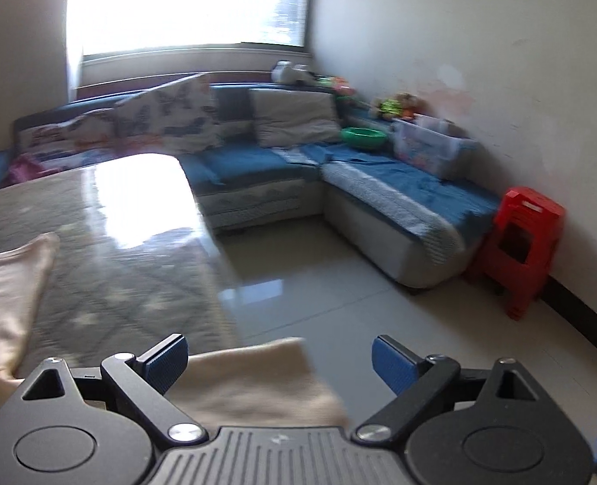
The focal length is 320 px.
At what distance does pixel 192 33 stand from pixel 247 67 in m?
0.59

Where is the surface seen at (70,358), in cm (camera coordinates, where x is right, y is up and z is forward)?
(-16.8, -8.4, 18.2)

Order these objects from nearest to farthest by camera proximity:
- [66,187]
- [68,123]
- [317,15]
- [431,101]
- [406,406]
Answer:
[406,406] → [66,187] → [68,123] → [431,101] → [317,15]

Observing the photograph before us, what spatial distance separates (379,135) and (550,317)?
1.45 meters

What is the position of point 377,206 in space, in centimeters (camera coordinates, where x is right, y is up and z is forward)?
(34.5, 16.0, 137.5)

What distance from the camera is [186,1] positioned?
6.671 feet

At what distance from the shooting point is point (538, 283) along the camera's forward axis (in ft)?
3.84

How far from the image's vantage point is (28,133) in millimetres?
1265

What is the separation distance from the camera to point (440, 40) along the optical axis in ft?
5.09

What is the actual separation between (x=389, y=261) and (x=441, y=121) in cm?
85.3

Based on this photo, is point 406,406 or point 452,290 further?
point 452,290

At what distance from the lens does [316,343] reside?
1078 millimetres

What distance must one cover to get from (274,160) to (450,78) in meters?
1.19

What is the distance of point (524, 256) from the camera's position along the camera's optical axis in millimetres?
1207

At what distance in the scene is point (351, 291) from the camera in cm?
133.3

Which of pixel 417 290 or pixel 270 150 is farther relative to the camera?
pixel 270 150

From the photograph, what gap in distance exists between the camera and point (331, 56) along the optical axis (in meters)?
2.49

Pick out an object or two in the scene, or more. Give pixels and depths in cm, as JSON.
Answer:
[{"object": "sleeve cuff", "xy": [262, 381], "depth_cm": 19.6}, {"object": "blue corner sofa", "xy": [388, 187], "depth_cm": 140.1}, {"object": "red plastic stool", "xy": [526, 239], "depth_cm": 118.4}]
